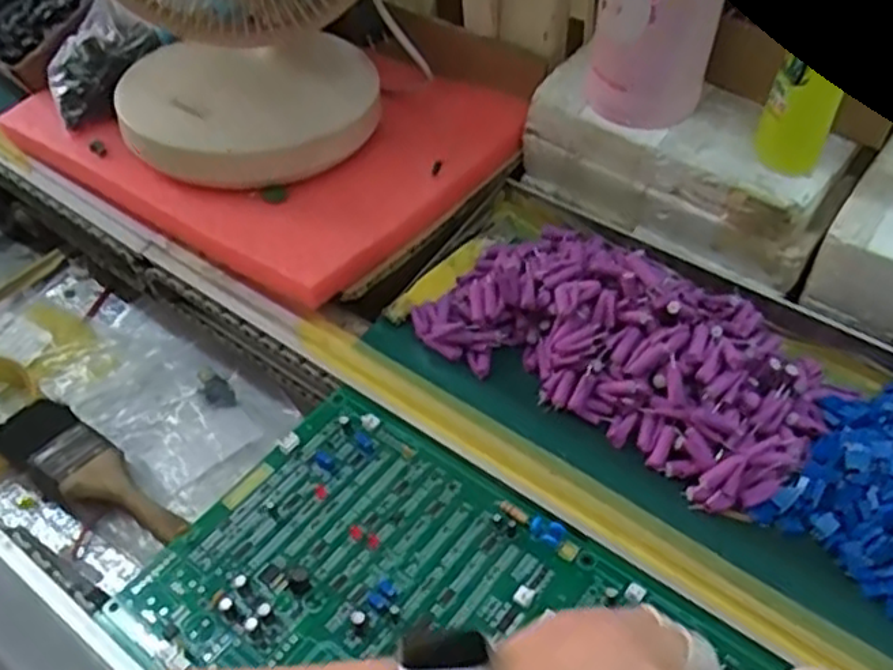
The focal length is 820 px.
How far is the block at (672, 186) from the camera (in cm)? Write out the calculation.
Edge pixels: (531, 105), (830, 223)
Actual size: about 23.8 cm
Apparent size = sqrt((830 - 531)^2 + (223 - 105)^2) = 321 px
Distance = focal length * actual size / apparent size = 820 * 23.8 / 321 = 60.8 cm
